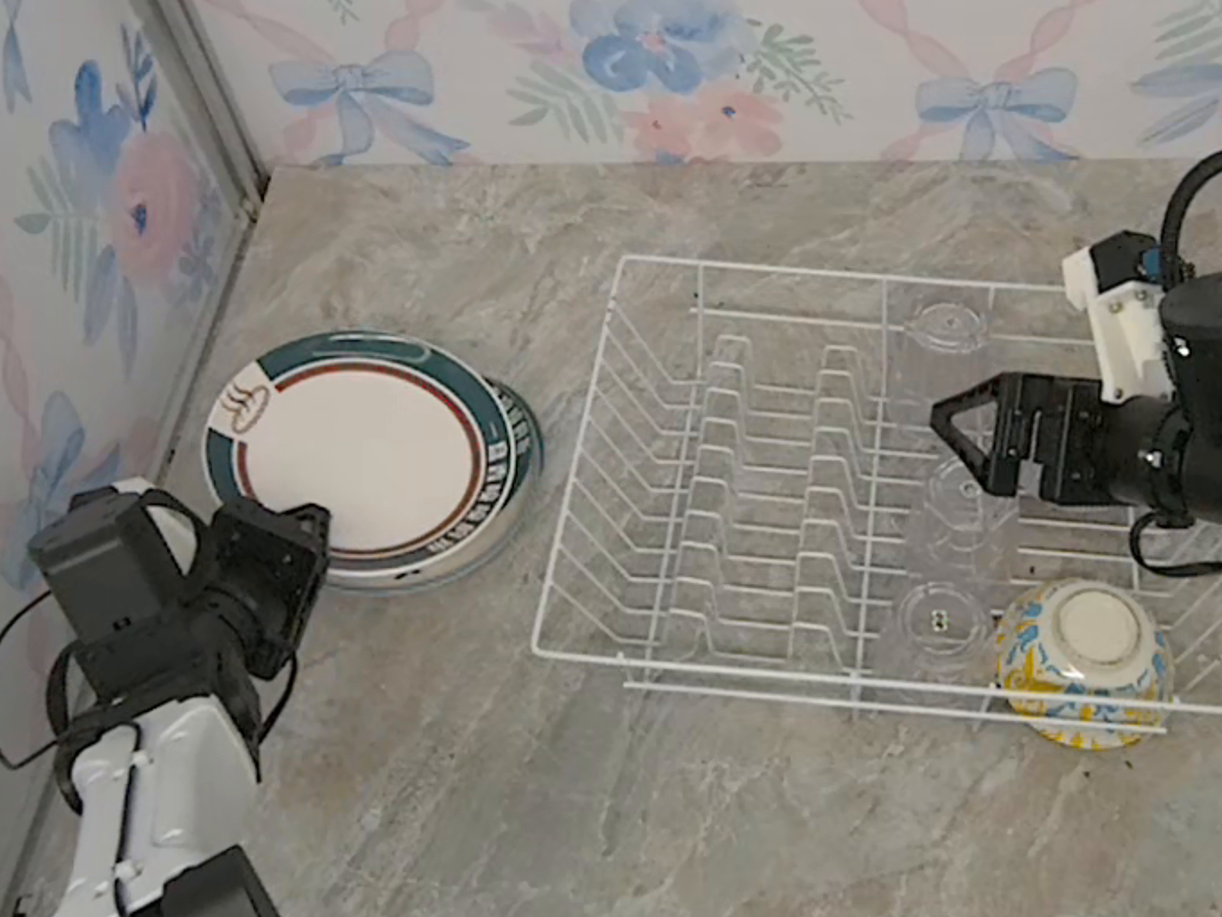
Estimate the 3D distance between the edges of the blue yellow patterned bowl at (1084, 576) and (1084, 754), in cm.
11.3
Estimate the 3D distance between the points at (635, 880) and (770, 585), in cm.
21.8
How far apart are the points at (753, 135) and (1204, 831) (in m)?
0.685
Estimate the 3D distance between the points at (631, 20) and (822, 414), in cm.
38.3
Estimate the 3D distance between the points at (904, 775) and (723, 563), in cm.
19.4
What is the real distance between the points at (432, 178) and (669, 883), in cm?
66.9
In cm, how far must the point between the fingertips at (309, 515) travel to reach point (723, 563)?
28.3
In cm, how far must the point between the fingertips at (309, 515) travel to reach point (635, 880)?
31.7
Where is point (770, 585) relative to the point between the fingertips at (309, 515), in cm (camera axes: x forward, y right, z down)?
8.5, 30.1, 6.3
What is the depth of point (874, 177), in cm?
123.1
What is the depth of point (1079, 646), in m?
0.869
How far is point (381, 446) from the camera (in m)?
0.952
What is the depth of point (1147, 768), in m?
0.887
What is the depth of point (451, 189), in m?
1.226
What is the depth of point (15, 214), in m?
0.924
